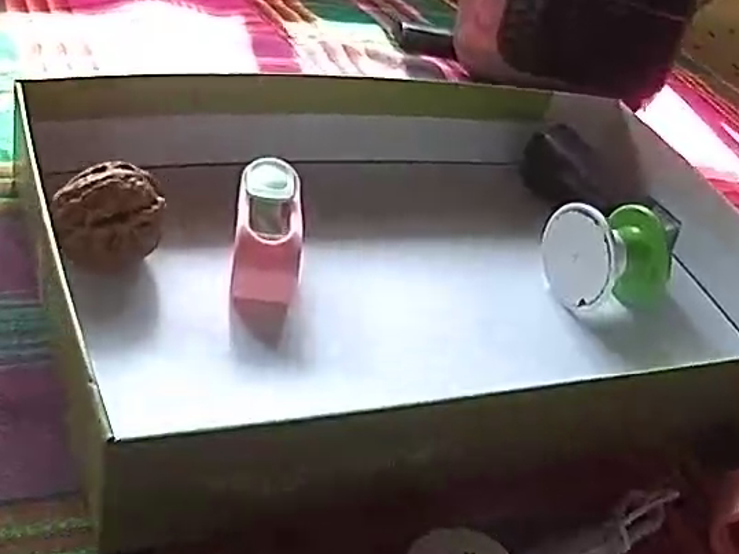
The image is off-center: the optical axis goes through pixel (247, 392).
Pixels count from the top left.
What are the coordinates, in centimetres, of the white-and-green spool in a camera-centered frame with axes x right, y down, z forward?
(10.7, -4.5, 24.3)
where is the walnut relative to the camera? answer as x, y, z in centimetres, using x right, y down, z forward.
(-3.8, -5.1, 21.7)
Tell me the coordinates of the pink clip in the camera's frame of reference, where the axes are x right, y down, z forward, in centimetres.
(0.4, -4.1, 22.0)
